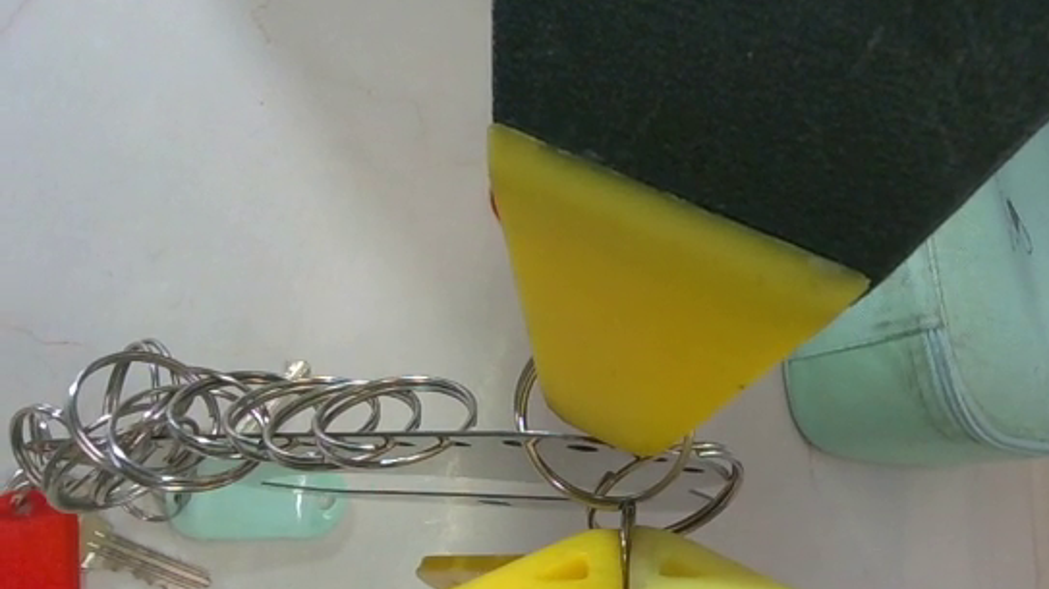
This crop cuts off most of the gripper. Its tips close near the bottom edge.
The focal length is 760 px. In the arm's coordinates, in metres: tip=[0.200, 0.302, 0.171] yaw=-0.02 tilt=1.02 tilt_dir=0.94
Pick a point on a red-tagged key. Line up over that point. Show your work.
Red-tagged key: at (41, 568)
Where the gripper would land: (223, 548)
Error right in the image: about -0.040 m
Error up in the image: about -0.005 m
Image right, in the arm's axes = (cos(yaw), sin(yaw)) = (cos(-0.02), sin(-0.02)) = (1.000, -0.020)
Image up, in the arm's axes = (-sin(yaw), cos(yaw)) = (0.020, 1.000)
Move = error right * image right + error up * image up = -0.040 * (1.000, -0.020) + (-0.005) * (0.020, 1.000) = (-0.040, -0.004) m
Goal = tip + move = (0.200, 0.302) + (-0.040, -0.004) = (0.160, 0.298) m
Distance to move = sqrt((-0.040)^2 + (-0.004)^2) = 0.040 m
Lined up before the move (within 0.02 m)? 0.040 >= 0.02, so no
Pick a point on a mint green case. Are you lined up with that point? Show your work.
Mint green case: at (976, 356)
Where the gripper would land: (223, 548)
Error right in the image: about 0.284 m
Error up in the image: about 0.085 m
Image right, in the arm's axes = (cos(yaw), sin(yaw)) = (cos(-0.02), sin(-0.02)) = (1.000, -0.020)
Image up, in the arm's axes = (-sin(yaw), cos(yaw)) = (0.020, 1.000)
Move = error right * image right + error up * image up = 0.284 * (1.000, -0.020) + 0.085 * (0.020, 1.000) = (0.286, 0.079) m
Goal = tip + move = (0.200, 0.302) + (0.286, 0.079) = (0.486, 0.381) m
Distance to move = sqrt(0.286^2 + 0.079^2) = 0.297 m
Lined up (within 0.02 m)? 0.297 >= 0.02, so no
